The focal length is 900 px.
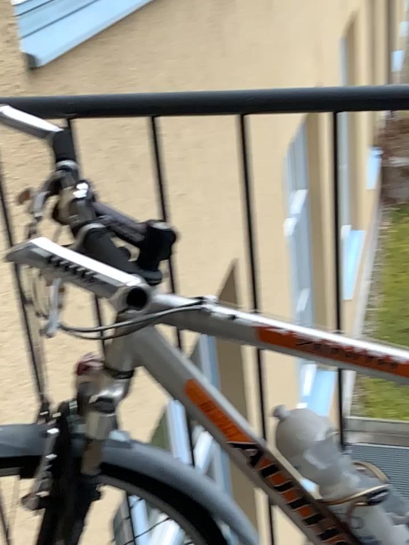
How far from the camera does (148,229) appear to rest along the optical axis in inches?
42.8

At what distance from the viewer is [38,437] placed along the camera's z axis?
3.74ft

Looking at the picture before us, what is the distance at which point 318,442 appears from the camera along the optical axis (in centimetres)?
113

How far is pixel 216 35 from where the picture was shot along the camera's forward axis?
3672mm

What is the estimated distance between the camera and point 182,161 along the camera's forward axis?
11.5 feet

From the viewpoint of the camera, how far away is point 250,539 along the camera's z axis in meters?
1.25

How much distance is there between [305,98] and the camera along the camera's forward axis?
1.18m

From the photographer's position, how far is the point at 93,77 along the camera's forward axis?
2.56 meters

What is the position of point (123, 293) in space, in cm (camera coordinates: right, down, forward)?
(-8, 2, 85)

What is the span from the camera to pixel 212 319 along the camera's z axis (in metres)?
1.06

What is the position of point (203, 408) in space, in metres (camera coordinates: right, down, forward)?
(0.00, 0.17, 1.14)

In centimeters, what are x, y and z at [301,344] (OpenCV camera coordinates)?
(12, 9, 109)
